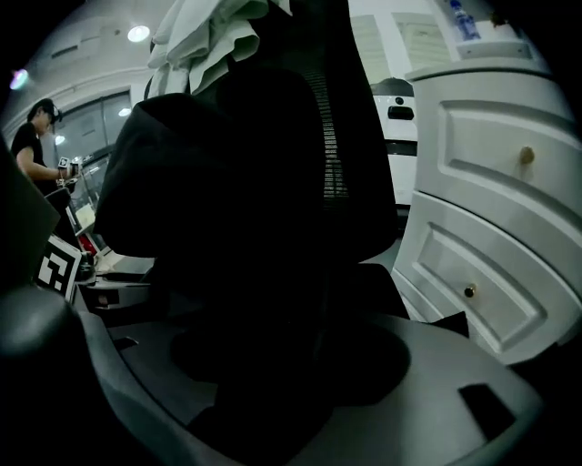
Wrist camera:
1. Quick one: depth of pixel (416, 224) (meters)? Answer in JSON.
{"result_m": 0.208}
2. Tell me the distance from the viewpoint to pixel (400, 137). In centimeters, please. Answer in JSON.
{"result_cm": 53.0}
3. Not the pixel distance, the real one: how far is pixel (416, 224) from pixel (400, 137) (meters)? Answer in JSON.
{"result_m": 0.718}
